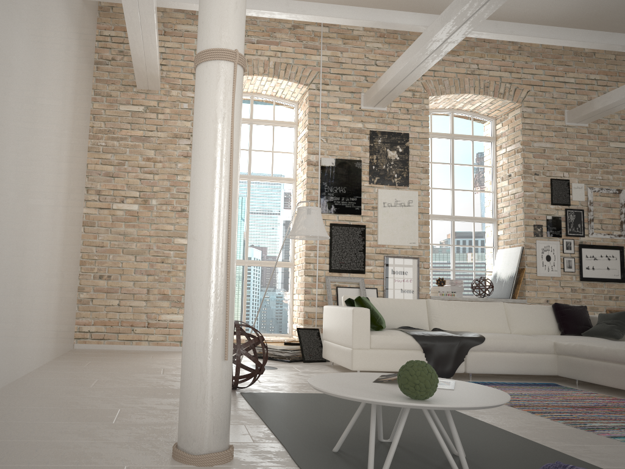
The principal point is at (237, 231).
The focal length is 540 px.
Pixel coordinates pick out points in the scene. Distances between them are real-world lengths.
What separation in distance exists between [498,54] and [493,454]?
7112mm

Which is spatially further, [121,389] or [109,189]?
[109,189]

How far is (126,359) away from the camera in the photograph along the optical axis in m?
5.96

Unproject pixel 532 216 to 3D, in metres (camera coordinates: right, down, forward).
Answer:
(4.28, -0.22, 7.89)

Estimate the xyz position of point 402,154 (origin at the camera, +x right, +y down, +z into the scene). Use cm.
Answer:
(235, -109, 775)

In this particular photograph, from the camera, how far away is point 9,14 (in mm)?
3777

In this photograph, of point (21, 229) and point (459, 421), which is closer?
point (459, 421)

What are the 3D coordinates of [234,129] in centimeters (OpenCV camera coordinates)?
(-1, -49, 260)

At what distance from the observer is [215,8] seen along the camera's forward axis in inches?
104

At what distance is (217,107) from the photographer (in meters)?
2.58

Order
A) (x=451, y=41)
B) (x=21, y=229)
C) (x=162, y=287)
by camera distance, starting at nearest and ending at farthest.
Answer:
(x=21, y=229) → (x=451, y=41) → (x=162, y=287)

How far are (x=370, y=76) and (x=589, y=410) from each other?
17.3 feet

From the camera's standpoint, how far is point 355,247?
24.6ft

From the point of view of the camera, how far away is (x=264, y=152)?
825 cm

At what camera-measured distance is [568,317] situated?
6.20 meters

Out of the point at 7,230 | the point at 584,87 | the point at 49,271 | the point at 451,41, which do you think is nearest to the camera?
the point at 7,230

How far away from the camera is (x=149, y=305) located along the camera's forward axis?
7.11 meters

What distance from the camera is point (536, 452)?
277 cm

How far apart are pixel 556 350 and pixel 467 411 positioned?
2.30m

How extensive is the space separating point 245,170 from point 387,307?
3140mm

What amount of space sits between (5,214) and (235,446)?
2.38m

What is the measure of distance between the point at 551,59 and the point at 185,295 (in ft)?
26.6

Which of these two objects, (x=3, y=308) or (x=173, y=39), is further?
(x=173, y=39)
